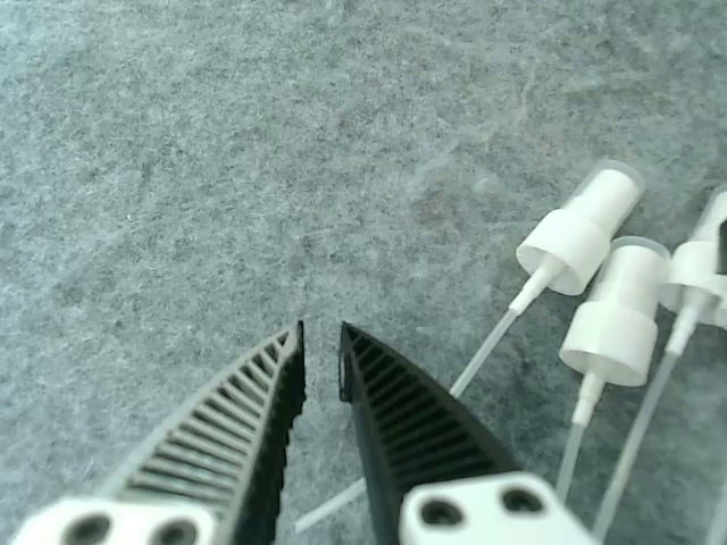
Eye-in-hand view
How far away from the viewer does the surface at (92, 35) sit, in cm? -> 20.2 centimeters
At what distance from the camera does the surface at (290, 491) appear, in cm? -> 14.7 centimeters
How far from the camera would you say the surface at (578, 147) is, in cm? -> 17.1 centimeters
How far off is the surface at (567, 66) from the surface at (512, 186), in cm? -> 5.1 centimeters
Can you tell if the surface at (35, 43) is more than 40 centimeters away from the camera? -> nope
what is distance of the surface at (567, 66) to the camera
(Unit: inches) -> 7.1 inches
